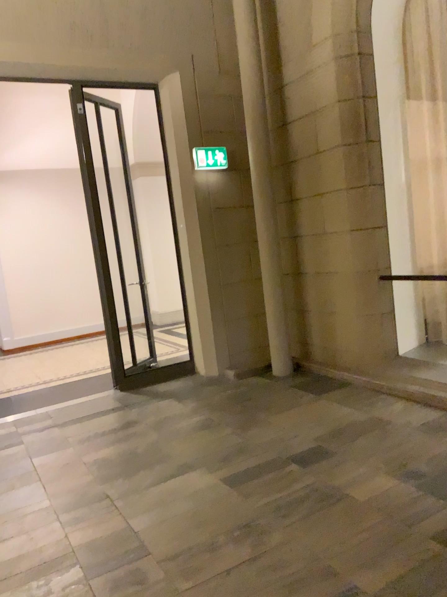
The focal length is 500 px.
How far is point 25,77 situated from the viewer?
14.1 ft

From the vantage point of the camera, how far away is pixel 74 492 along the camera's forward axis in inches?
120

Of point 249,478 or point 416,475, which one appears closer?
point 416,475

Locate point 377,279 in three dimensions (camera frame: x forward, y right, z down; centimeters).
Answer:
(464, 145, -11)

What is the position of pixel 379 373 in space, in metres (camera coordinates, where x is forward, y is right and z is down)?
(4.47, 1.41, 0.73)

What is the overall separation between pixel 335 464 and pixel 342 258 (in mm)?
2316

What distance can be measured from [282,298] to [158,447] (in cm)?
207

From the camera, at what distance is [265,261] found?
193 inches

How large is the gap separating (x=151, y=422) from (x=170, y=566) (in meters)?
1.90

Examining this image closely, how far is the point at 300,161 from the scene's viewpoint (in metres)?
4.89

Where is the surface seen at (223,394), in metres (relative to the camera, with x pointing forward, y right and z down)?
(4.64, 0.01, 0.95)

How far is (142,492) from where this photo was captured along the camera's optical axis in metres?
2.95

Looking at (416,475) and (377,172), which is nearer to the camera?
(416,475)

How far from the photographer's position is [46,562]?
93.1 inches

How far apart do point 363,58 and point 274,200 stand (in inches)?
58.0

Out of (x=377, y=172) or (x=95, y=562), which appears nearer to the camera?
(x=95, y=562)

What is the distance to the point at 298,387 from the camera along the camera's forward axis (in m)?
4.68

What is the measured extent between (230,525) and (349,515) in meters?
0.59

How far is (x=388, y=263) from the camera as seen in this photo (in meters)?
4.67

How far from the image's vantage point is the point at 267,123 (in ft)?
15.9

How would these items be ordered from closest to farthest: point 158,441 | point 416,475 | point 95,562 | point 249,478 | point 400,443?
point 95,562 < point 416,475 < point 249,478 < point 400,443 < point 158,441

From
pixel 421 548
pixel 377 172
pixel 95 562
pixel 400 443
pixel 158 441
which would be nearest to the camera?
pixel 421 548

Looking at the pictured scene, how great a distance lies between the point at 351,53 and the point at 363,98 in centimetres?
40
